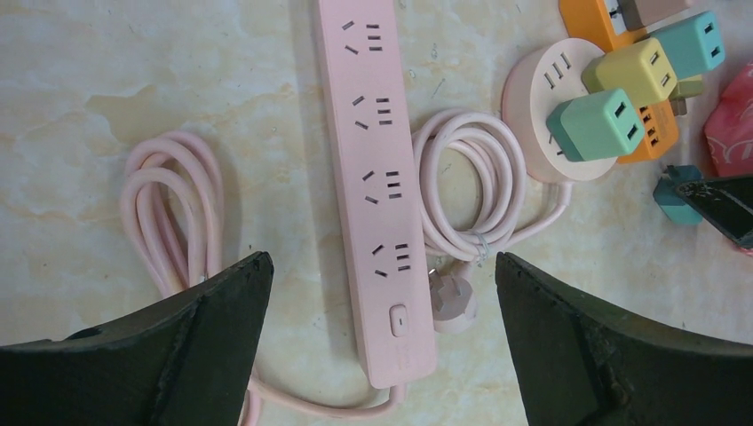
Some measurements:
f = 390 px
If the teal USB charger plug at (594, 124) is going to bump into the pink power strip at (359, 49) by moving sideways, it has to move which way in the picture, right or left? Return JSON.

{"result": "left"}

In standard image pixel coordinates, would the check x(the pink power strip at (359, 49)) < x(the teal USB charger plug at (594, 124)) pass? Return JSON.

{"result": "yes"}

